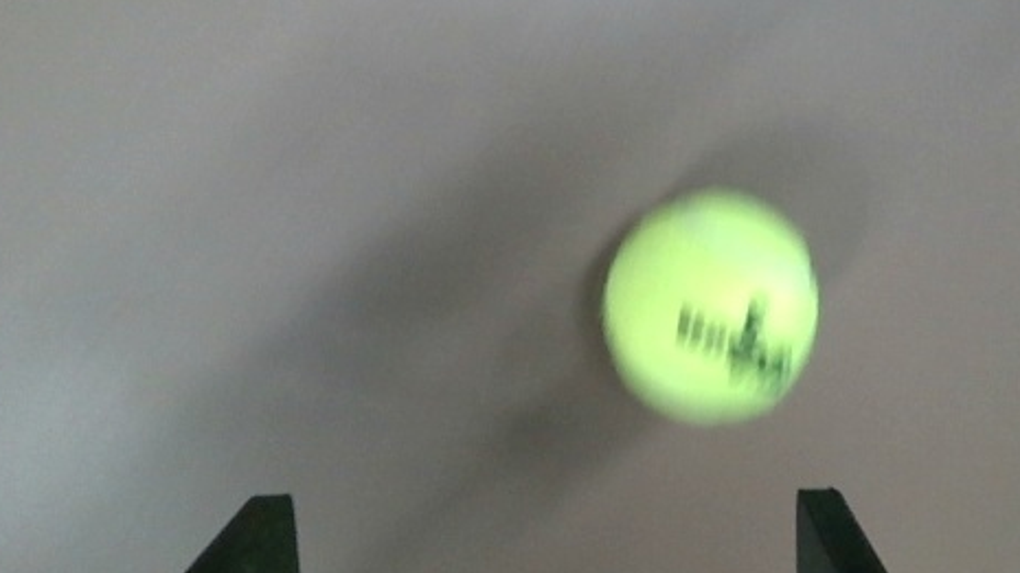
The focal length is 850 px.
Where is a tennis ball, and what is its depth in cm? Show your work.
Pixel: (714, 288)
Edges: (604, 307), (817, 307)
Size in pixels = 817 - 604 = 213 px
Actual size ~ 6.6 cm
Distance = focal length * actual size / size in pixels = 850 * 6.6 / 213 = 26.3 cm
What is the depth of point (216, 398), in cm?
31.1
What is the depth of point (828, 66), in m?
0.30
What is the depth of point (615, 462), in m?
0.33
